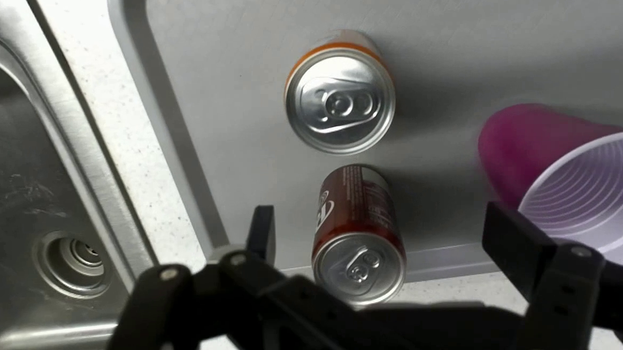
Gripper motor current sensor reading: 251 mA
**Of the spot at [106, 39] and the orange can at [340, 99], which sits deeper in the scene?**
The spot at [106, 39] is the farther one.

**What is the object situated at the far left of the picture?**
It is a stainless steel sink with a drain.

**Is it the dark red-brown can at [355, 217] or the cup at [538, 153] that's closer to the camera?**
The cup is closer.

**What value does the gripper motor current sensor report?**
251 mA

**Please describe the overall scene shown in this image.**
A grey tray rests on a pale speckled counter beside a metal sink, and it holds two beverage cans and a magenta cup lying on its side. The black jaws of a gripper extend into the view from the bottom edge.

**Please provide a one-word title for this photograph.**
Kitchen

